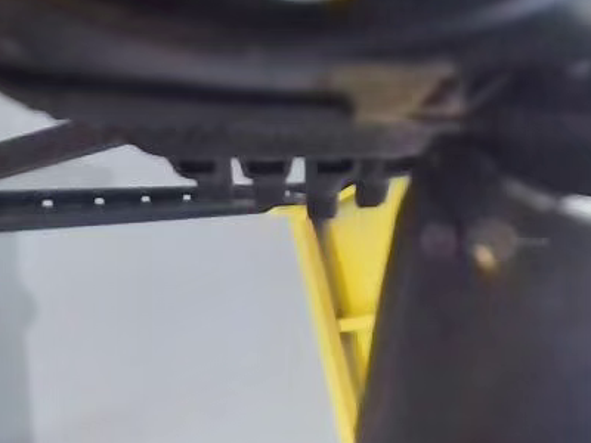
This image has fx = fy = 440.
### Quick one: the point at [418, 25] or the point at [228, 167], which is farther out from the camera?
point at [228, 167]

### Depth estimate for the point at [350, 55], please. Give it in inches. Digits only.
2

### Work out how far the point at [99, 86] is from the camera's viewpoint. Give it in inches. Digits only.
2

### Looking at this photo, what's the depth of the point at [442, 248], in inches? Digits only.
2

### How far would I have to move to get from the point at [442, 248] to the point at [99, 86] in a straight line, in inches? Digits only.
2

### is the point at [401, 254] closer than 4.2 inches to the camera
Write 1 for yes and 0 for no.
1

### What's the as-the-crow-flies distance from the point at [228, 167] to the point at [350, 55], in inches? Digits only.
2

